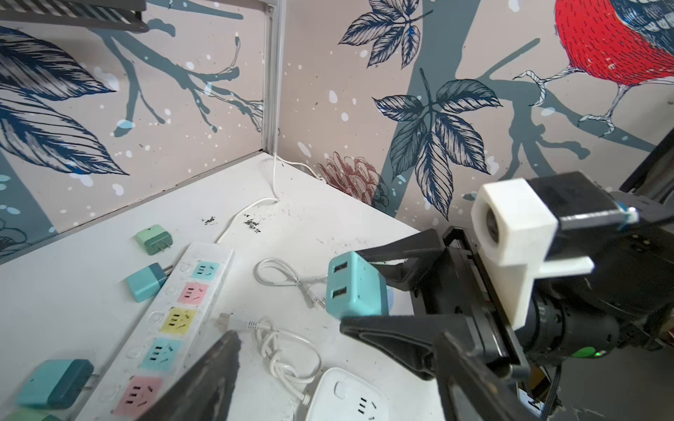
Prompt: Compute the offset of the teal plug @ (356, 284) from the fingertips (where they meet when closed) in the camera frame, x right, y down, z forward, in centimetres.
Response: 1.5, -0.2, 6.1

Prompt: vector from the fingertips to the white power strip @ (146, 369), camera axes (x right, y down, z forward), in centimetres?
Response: -22.9, 13.6, 19.3

